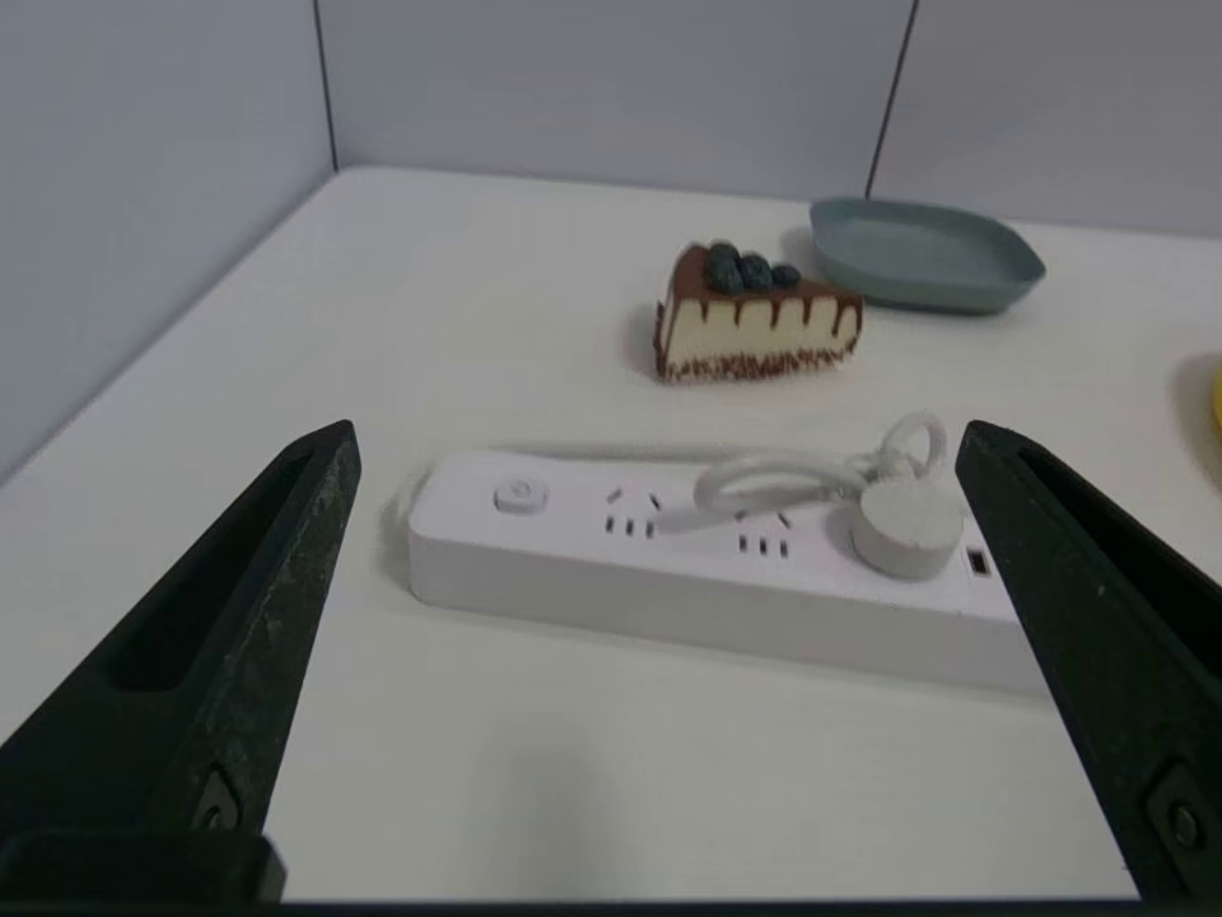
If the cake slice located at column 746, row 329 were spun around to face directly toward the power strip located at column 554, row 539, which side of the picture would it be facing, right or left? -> Left
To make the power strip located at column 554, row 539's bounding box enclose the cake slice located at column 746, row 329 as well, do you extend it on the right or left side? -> Right
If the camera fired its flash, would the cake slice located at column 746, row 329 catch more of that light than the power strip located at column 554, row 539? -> No
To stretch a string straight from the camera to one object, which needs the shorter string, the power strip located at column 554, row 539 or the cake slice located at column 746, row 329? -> The power strip
